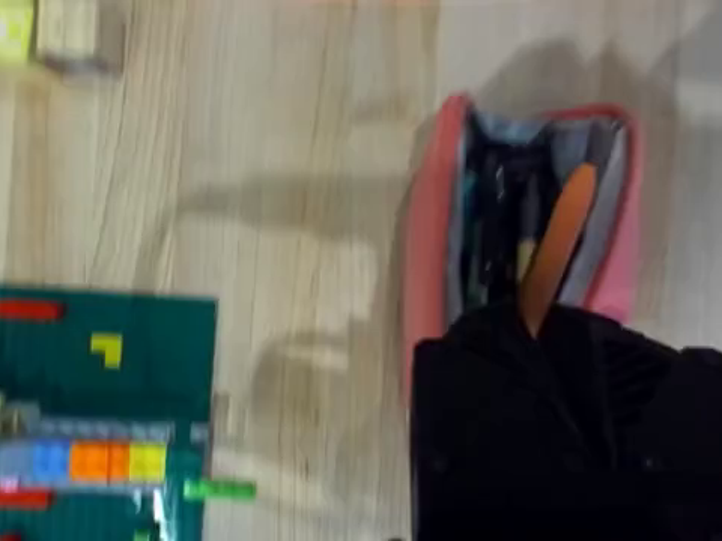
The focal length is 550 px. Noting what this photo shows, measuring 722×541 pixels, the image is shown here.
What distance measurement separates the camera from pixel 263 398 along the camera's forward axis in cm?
30.9

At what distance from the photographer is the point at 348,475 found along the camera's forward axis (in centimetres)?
30.7

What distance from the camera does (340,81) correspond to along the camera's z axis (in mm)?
306

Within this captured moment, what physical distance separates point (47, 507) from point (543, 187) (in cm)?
31.5

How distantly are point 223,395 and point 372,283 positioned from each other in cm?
10.4

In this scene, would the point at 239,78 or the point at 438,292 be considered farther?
the point at 239,78

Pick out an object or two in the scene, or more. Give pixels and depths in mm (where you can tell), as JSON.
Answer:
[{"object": "orange pen", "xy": [560, 239]}, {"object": "green brick plate", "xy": [68, 394], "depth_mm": 310}]

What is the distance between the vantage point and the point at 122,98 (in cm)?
31.2

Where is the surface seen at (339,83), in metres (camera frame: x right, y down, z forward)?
(-0.012, -0.104, 0.306)

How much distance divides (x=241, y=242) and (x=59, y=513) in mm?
178

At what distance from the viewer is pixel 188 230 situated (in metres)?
0.310

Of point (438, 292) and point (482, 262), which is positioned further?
point (482, 262)

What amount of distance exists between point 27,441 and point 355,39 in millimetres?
253

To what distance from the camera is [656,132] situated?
0.297 metres

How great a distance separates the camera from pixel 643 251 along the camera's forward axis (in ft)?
0.976

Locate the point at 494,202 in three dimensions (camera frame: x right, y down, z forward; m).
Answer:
(0.066, -0.034, 0.268)

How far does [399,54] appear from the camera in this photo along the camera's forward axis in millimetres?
304
